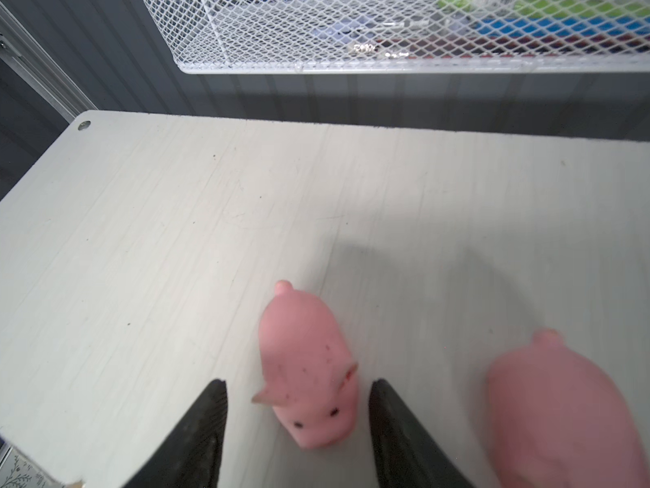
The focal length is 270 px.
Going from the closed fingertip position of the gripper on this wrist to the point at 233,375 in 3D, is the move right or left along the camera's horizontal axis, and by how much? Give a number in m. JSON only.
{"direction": "left", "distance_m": 0.028}

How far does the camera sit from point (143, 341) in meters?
0.122

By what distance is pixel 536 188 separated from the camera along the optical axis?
0.130 metres

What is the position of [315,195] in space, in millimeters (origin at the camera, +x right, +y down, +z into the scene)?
(-6, -25, 147)

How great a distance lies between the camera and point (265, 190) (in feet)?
0.503

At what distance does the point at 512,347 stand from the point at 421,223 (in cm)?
5.5

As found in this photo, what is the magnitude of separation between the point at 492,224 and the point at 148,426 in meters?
0.164

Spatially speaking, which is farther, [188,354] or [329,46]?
[329,46]

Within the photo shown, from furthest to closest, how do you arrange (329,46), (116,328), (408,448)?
(329,46) → (116,328) → (408,448)

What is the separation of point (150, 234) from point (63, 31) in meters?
0.471

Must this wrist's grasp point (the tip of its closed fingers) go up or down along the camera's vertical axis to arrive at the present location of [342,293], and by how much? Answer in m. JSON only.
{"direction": "up", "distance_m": 0.028}

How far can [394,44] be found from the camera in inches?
6.93

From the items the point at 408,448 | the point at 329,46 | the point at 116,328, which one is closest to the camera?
the point at 408,448

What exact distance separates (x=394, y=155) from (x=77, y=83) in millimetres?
630

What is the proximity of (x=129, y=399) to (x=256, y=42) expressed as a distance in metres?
0.221

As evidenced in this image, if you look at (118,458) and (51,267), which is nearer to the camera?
(118,458)

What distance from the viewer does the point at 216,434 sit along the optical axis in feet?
0.266

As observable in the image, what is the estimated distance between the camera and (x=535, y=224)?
0.404 feet

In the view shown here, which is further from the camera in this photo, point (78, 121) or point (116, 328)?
point (78, 121)

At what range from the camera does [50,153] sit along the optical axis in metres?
0.206

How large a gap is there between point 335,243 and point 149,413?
104 millimetres

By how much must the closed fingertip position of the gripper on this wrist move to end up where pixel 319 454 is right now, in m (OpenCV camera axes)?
(0.008, 0.019, 0.001)

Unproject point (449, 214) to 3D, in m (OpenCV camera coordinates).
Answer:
(0.056, -0.013, 0.131)

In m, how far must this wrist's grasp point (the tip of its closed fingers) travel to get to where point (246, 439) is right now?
0.028

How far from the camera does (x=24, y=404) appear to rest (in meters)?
0.116

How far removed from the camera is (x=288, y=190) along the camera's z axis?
151 millimetres

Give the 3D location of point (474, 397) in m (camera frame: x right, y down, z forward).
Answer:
(0.050, 0.048, 0.098)
